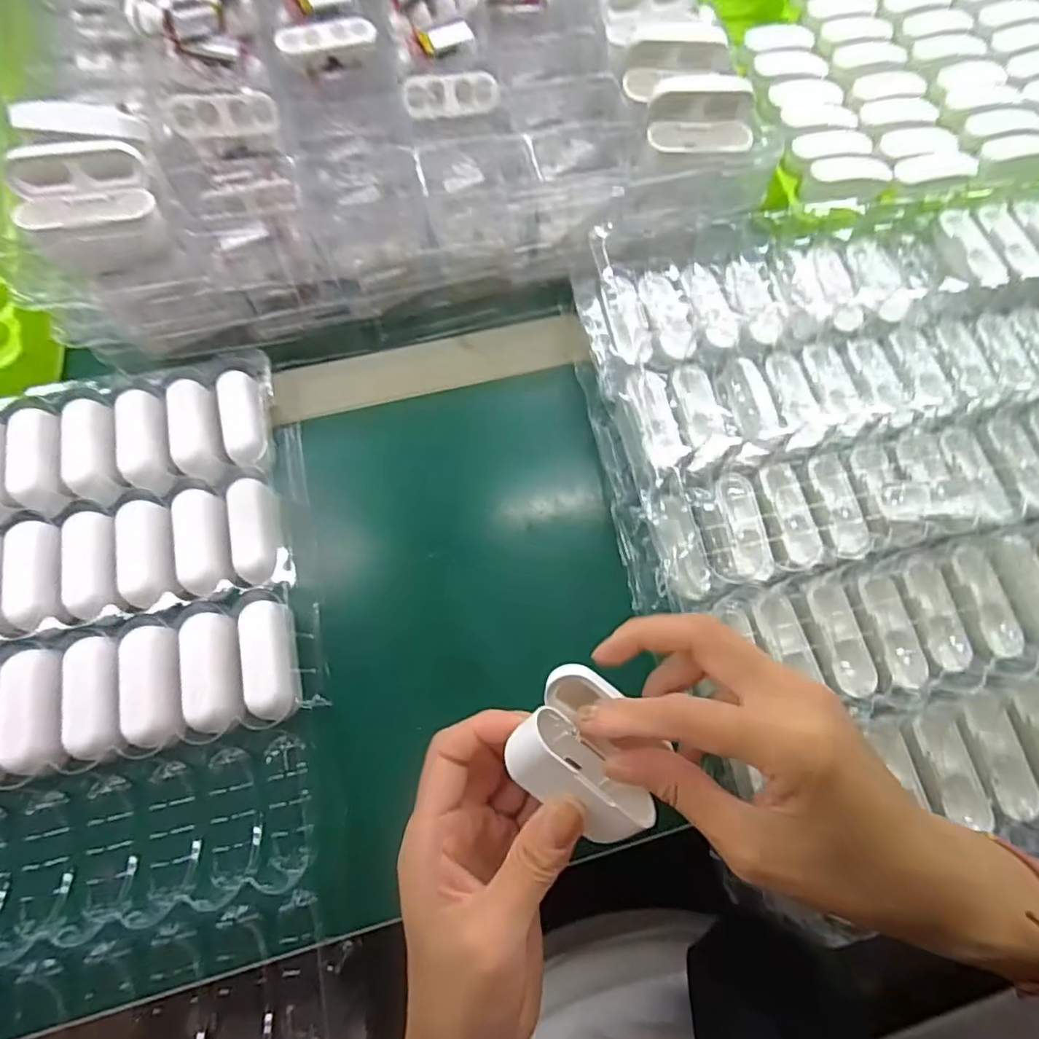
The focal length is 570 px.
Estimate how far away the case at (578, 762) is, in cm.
23.5
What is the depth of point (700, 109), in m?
0.34
